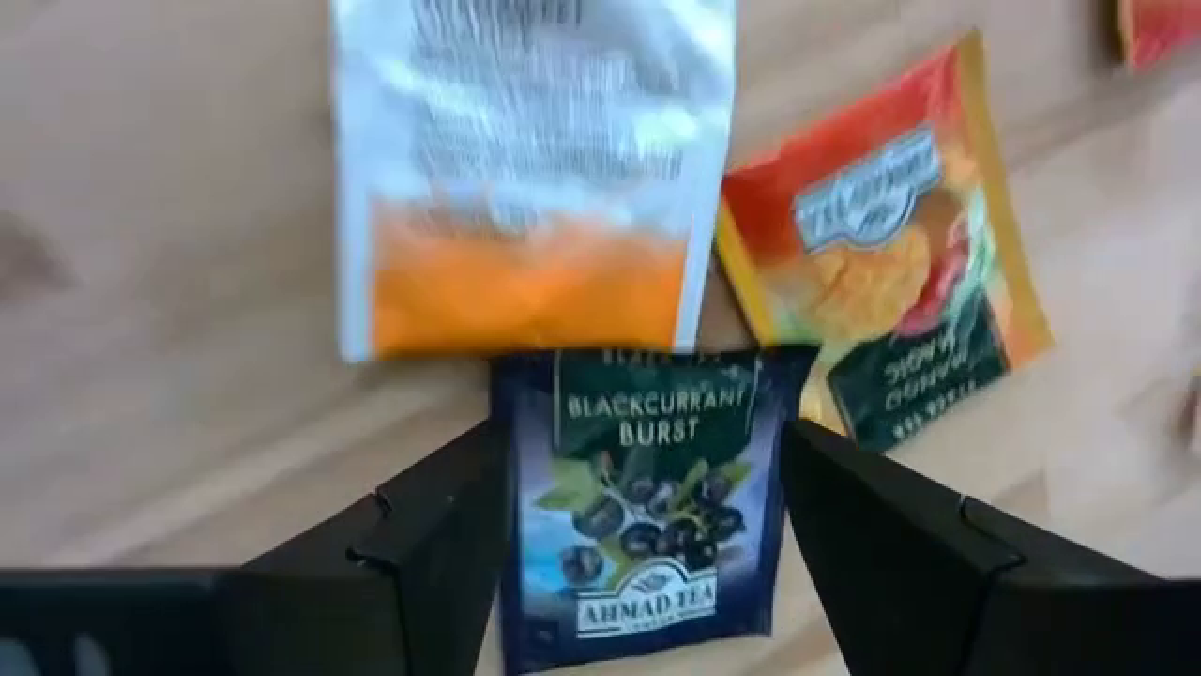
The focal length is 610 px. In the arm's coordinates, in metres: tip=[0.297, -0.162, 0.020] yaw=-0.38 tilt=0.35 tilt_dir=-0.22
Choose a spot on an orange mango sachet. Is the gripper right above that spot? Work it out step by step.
Orange mango sachet: pixel (882, 246)
Going straight down, the gripper lands at: (636, 423)
Offset right in the picture ≈ 0.053 m
Offset up in the picture ≈ 0.033 m
Picture right, in the arm's axes = (cos(yaw), sin(yaw)) = (cos(-0.38), sin(-0.38)) = (0.929, -0.371)
Picture up, in the arm's axes = (-sin(yaw), cos(yaw)) = (0.371, 0.929)
Move = offset right · picture right + offset up · picture up = 0.053 · (0.929, -0.371) + 0.033 · (0.371, 0.929) = (0.061, 0.011) m
New position = tip + move = (0.297, -0.162) + (0.061, 0.011) = (0.358, -0.151) m
Length of the move = √(0.061² + 0.011²) = 0.062 m
Lined up (within 0.02 m)? 0.062 ≥ 0.02, so no
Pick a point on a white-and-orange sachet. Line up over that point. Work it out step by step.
White-and-orange sachet: pixel (528, 171)
Going straight down, the gripper lands at: (636, 423)
Offset right in the picture ≈ -0.019 m
Offset up in the picture ≈ 0.048 m
Picture right, in the arm's axes = (cos(yaw), sin(yaw)) = (cos(-0.38), sin(-0.38)) = (0.929, -0.371)
Picture up, in the arm's axes = (-sin(yaw), cos(yaw)) = (0.371, 0.929)
Move = offset right · picture right + offset up · picture up = -0.019 · (0.929, -0.371) + 0.048 · (0.371, 0.929) = (0.000, 0.052) m
New position = tip + move = (0.297, -0.162) + (0.000, 0.052) = (0.297, -0.110) m
Length of the move = √(0.000² + 0.052²) = 0.052 m
Lined up already (within 0.02 m)? 0.052 ≥ 0.02, so no
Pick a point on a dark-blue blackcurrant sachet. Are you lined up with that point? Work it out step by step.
Dark-blue blackcurrant sachet: pixel (642, 496)
Going straight down, the gripper lands at: (636, 423)
Offset right in the picture ≈ 0.002 m
Offset up in the picture ≈ -0.016 m
Picture right, in the arm's axes = (cos(yaw), sin(yaw)) = (cos(-0.38), sin(-0.38)) = (0.929, -0.371)
Picture up, in the arm's axes = (-sin(yaw), cos(yaw)) = (0.371, 0.929)
Move = offset right · picture right + offset up · picture up = 0.002 · (0.929, -0.371) + (-0.016) · (0.371, 0.929) = (-0.004, -0.016) m
New position = tip + move = (0.297, -0.162) + (-0.004, -0.016) = (0.293, -0.178) m
Length of the move = √((-0.004)² + (-0.016)²) = 0.016 m
Lined up (within 0.02 m)? 0.016 < 0.02, so yes
